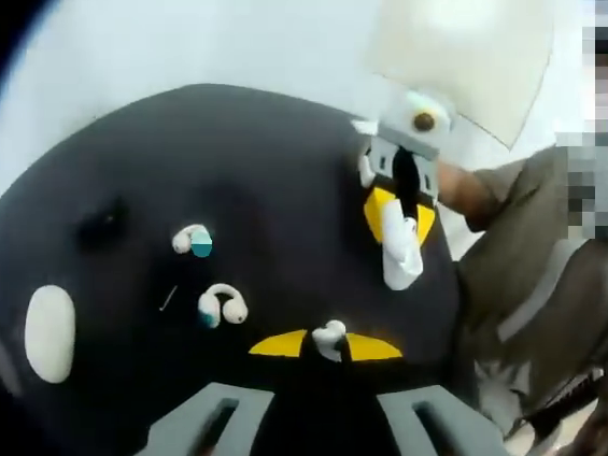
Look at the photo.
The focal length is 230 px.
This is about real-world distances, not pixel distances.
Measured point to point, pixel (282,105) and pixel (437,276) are 48.9 cm apart.
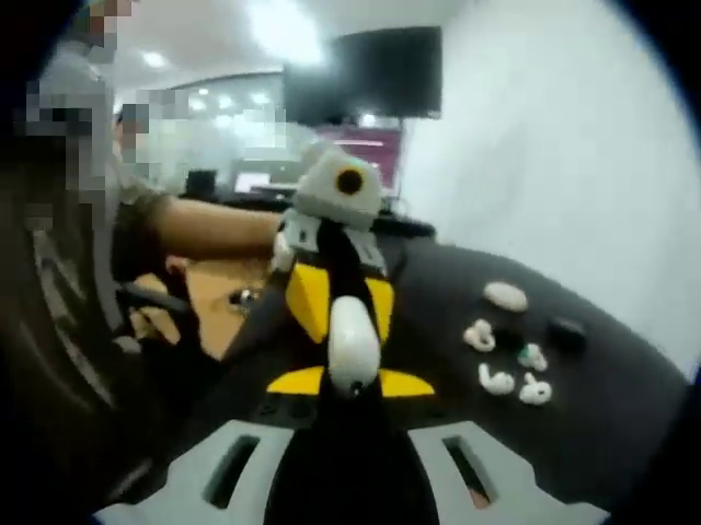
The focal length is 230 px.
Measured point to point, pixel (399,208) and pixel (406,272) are 177.4 cm apart.
